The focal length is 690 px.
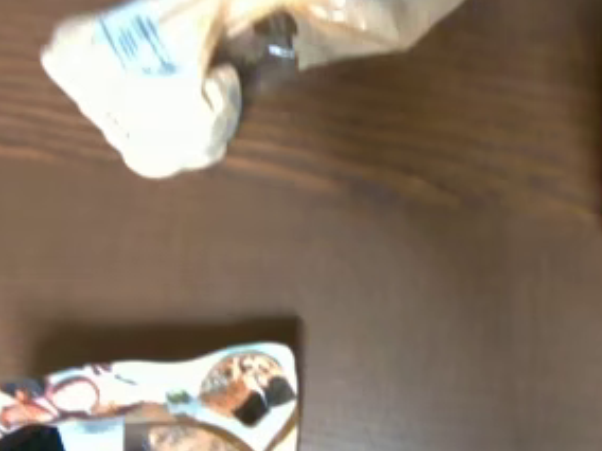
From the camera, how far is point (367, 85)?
0.373 m

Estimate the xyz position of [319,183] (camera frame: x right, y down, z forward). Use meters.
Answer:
(0.010, -0.023, 0.367)

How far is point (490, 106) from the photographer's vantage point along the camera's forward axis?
36.3 cm

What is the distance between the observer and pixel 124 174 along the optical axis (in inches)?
14.99

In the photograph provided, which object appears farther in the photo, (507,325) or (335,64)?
(335,64)

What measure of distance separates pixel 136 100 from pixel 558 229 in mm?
219

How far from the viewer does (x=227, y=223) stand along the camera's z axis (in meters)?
0.370

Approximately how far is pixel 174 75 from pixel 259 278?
11.0cm

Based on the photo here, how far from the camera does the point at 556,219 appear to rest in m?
0.349

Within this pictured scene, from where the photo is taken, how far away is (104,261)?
374 millimetres

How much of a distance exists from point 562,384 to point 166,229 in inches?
8.65

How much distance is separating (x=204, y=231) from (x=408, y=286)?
11.1 centimetres

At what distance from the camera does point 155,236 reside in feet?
1.224

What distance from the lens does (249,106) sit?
0.379 meters

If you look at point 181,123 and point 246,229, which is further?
point 246,229

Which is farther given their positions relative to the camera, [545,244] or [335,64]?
[335,64]

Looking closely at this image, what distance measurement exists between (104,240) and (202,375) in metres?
0.097

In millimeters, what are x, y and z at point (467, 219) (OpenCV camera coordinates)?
(88, -3, 354)

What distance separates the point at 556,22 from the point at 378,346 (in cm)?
20.1

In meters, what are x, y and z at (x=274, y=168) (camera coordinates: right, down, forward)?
(-0.013, -0.031, 0.372)

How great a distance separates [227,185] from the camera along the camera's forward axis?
0.373 m
